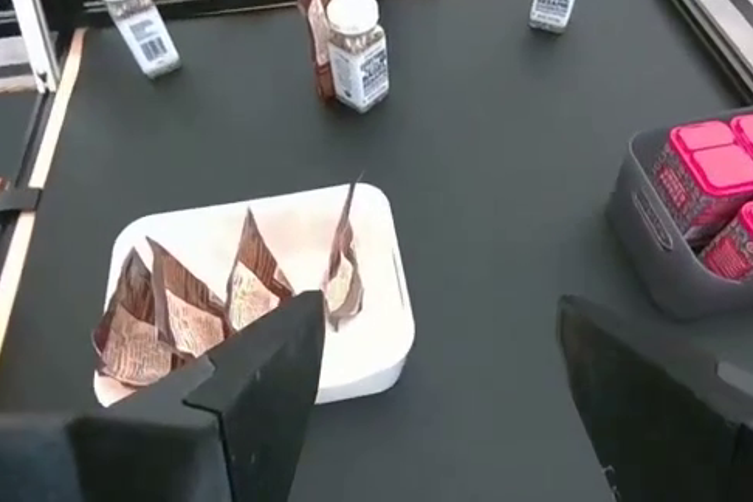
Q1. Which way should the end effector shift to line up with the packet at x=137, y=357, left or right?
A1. left

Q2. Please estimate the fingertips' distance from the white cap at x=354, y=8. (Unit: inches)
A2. 15.7 inches

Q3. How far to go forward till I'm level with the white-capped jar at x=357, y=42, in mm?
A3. 381 millimeters

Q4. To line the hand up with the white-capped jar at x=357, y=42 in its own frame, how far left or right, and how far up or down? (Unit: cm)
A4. left by 4.6 centimeters; up by 5.2 centimeters

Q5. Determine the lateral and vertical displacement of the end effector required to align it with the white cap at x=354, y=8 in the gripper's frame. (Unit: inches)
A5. left by 1.9 inches; up by 3.2 inches

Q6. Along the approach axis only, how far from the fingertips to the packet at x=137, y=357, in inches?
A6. 6.0 inches

